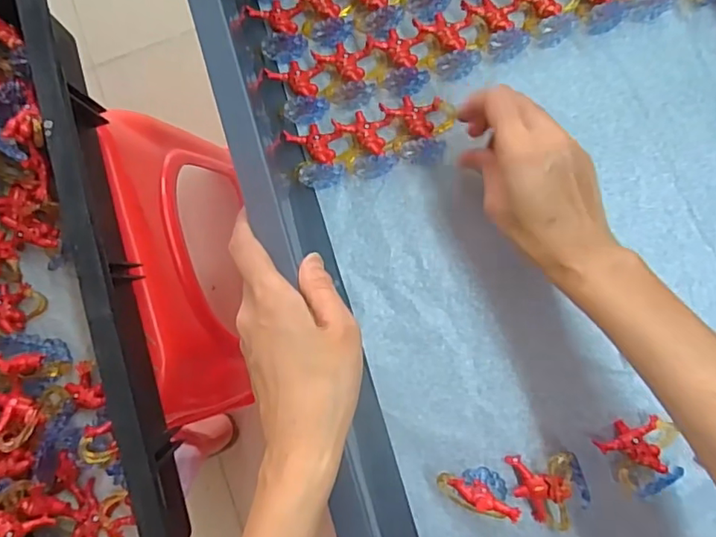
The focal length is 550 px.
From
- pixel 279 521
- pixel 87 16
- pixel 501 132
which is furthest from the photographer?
pixel 87 16

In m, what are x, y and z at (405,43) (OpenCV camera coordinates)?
(0.037, -0.178, 0.431)

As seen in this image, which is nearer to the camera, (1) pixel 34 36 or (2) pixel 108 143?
(1) pixel 34 36

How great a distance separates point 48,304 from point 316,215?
219 millimetres

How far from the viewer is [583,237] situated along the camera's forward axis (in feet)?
1.090

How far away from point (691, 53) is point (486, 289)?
246mm

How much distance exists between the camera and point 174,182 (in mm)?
541

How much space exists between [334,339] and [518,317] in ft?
0.669

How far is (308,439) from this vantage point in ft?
0.920

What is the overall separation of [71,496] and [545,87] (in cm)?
48.3

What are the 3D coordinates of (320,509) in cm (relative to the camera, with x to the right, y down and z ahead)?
(-1.9, 11.7, 27.7)

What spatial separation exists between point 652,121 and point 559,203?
0.551ft

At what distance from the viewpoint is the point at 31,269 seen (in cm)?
42.2

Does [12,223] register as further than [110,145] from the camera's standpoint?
No

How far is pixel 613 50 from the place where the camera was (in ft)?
1.446

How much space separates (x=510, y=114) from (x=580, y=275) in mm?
105

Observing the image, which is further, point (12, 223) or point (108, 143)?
point (108, 143)

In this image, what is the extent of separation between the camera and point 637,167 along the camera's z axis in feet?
1.427

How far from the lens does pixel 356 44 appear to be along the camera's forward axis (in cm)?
44.5

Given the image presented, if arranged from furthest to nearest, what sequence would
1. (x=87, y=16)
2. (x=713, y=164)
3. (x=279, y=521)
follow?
(x=87, y=16) → (x=713, y=164) → (x=279, y=521)

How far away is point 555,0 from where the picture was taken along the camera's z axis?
437mm

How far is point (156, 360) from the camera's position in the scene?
0.431 m

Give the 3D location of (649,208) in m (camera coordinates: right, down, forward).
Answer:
(0.223, -0.047, 0.433)
